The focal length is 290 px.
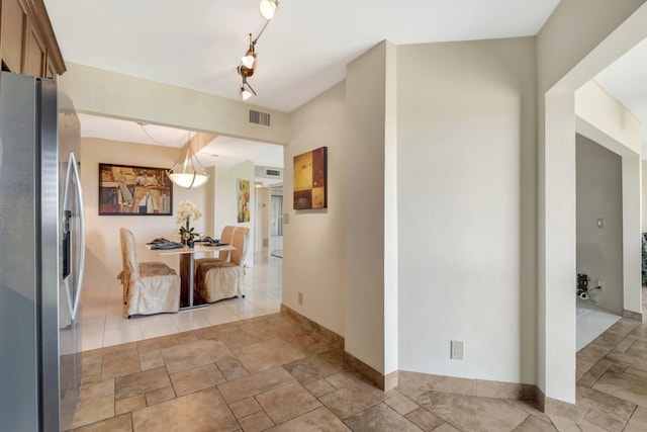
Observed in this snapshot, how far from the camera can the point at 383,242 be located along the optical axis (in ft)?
7.02

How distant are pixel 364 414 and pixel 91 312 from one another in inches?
148

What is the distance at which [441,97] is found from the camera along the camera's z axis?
2168 millimetres

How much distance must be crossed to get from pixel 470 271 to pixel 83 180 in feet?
19.7

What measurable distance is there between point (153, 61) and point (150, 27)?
458 millimetres

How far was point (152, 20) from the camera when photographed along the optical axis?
195cm

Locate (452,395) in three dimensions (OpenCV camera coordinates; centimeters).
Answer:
(91, 127, 208)

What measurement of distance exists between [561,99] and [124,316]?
476cm

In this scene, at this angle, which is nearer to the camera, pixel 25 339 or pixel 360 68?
pixel 25 339

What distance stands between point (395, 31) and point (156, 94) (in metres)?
2.21

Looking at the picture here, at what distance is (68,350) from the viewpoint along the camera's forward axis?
145 cm

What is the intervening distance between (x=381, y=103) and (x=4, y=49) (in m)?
2.04

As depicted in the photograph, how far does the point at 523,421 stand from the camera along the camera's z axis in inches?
71.1

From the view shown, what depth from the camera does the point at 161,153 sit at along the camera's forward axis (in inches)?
222

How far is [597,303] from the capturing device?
416 centimetres

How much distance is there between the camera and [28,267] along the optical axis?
3.67 ft

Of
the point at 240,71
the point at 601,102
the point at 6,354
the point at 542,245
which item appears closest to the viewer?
the point at 6,354

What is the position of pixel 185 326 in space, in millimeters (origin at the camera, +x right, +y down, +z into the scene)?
(-1559, 1245, 3307)

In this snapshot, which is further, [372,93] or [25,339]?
[372,93]

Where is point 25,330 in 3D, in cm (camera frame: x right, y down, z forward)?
(-112, 43, 111)

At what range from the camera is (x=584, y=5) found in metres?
1.55

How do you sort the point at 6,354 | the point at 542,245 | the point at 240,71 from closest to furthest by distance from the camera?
1. the point at 6,354
2. the point at 542,245
3. the point at 240,71
